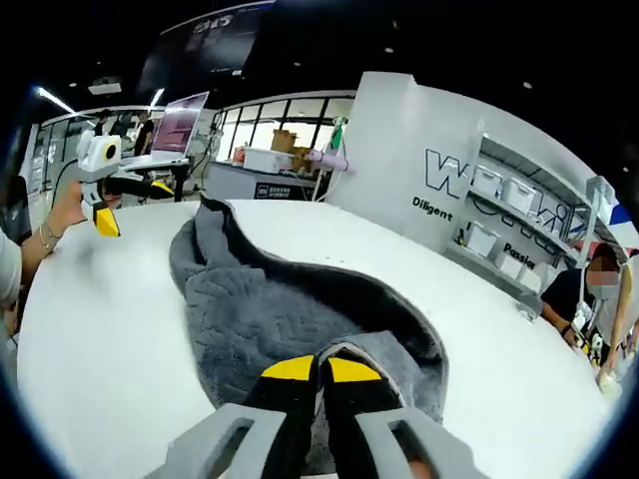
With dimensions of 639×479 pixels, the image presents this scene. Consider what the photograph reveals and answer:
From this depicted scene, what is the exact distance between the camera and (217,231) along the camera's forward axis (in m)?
0.336

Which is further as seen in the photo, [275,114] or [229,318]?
[275,114]

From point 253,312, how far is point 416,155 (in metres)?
2.885

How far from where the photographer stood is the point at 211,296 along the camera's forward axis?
0.188 metres

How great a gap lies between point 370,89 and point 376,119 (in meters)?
0.550

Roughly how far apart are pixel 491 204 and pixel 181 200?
3062 mm

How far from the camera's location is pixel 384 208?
8.822 feet

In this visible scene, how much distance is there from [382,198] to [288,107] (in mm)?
3337

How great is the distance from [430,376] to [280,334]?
0.173 meters

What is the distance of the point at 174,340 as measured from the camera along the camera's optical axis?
0.534 feet

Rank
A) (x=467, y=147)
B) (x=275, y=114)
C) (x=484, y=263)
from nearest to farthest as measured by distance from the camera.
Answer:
(x=484, y=263), (x=467, y=147), (x=275, y=114)

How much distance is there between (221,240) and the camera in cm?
31.9

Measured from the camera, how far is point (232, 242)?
33.7cm

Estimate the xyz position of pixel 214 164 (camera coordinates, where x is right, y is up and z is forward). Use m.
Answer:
(-1.439, 1.249, 2.390)

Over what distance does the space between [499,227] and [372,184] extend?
1.854m

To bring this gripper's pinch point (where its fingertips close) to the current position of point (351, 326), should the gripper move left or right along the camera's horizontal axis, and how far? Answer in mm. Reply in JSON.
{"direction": "right", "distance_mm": 30}

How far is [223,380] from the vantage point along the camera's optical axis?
0.458 ft

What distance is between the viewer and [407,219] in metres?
2.592

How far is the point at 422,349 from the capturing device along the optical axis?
20.1 cm

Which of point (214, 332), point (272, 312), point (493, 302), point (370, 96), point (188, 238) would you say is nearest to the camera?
point (214, 332)

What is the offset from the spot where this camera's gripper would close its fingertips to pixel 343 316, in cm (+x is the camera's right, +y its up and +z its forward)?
(2.1, -2.8, 15.0)

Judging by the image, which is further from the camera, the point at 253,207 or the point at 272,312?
the point at 253,207

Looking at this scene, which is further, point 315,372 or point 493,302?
point 493,302

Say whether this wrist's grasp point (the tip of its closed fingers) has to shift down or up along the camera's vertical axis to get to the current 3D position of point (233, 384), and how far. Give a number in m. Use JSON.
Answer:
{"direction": "down", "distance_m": 0.053}

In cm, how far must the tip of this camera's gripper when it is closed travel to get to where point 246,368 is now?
9.1

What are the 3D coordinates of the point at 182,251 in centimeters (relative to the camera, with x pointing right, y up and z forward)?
(-22.2, 0.7, 28.5)

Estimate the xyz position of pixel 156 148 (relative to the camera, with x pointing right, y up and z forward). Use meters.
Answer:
(-0.682, 0.450, 0.584)
